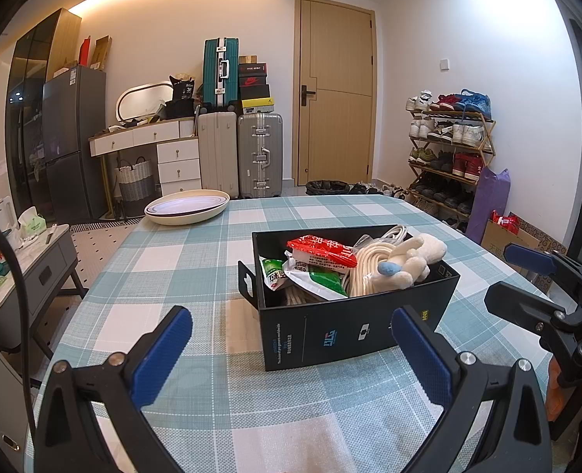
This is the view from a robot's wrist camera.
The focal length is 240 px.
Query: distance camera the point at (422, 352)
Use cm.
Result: About 7.0 centimetres.
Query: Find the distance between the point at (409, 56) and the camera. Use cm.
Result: About 157.2 centimetres.
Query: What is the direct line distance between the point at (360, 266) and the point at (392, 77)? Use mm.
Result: About 2599 millimetres.
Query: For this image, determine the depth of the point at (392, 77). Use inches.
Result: About 75.5 inches.
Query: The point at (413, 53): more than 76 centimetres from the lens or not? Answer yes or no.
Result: Yes.
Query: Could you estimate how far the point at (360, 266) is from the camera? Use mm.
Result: About 200 millimetres.
